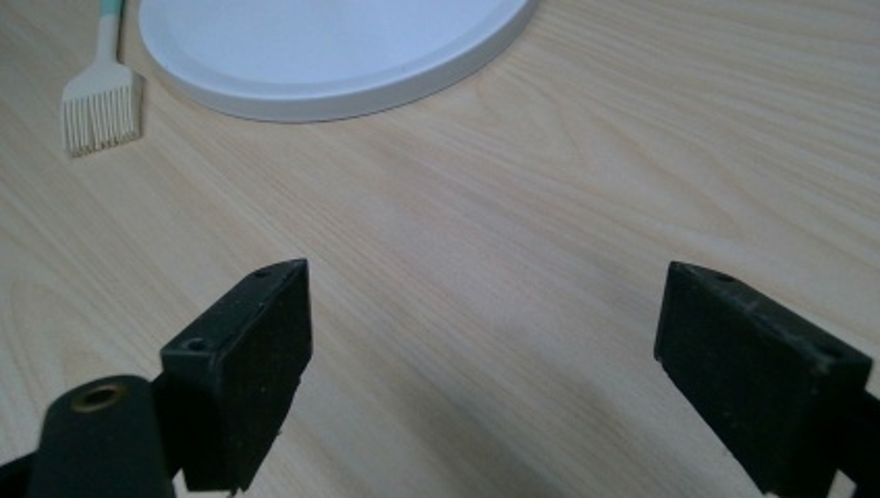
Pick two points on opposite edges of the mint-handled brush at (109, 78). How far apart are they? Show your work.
Real size ≈ 3.0 cm
Edge pixels: (75, 77), (141, 80)
Size in the image = √((141 - 75)² + (80 - 77)²) = 66 px
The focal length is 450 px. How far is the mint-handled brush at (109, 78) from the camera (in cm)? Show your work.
Depth = focal length × real size / size in the image = 450 × 3.0 / 66 = 20.5 cm
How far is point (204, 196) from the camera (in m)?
0.173
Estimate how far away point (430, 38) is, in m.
0.192
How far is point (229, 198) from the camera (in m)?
0.171
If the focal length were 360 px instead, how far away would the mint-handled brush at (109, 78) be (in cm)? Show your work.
Depth = focal length × real size / size in the image = 360 × 3.0 / 66 = 16.4 cm
